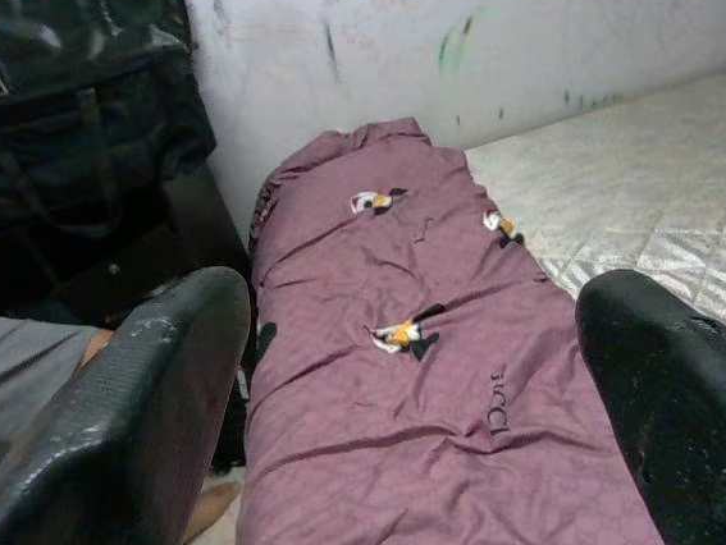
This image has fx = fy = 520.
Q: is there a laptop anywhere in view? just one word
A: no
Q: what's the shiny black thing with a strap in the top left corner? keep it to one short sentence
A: it looks like a black bag.
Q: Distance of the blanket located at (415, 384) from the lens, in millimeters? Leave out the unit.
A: 623
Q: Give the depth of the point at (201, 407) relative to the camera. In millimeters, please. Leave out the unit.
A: 79
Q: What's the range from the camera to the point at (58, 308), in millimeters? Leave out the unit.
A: 1049
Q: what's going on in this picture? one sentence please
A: a gripper's two black fingers are over a mauve piece of bedding with cartoon ducks and lettering on it, next to a shiny quilted surface and a marked-up white wall.
